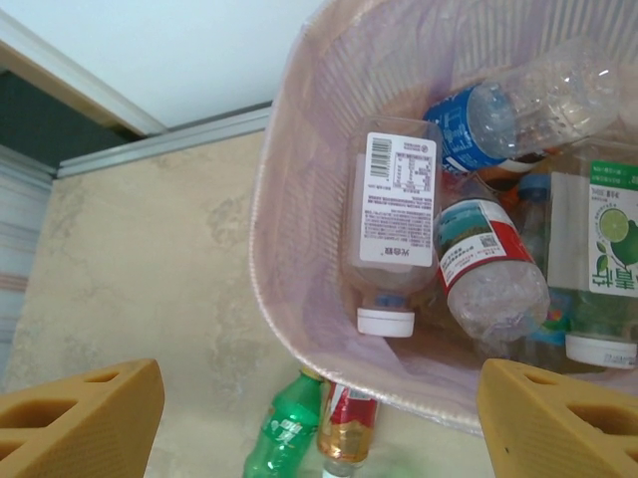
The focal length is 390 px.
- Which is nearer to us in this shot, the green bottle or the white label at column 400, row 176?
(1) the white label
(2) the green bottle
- 1
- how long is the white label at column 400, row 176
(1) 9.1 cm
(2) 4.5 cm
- 1
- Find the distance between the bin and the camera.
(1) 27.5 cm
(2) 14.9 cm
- 1
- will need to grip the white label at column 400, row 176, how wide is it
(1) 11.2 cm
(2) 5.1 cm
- 2
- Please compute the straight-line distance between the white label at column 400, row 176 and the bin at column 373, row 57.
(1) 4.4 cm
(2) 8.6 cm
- 2
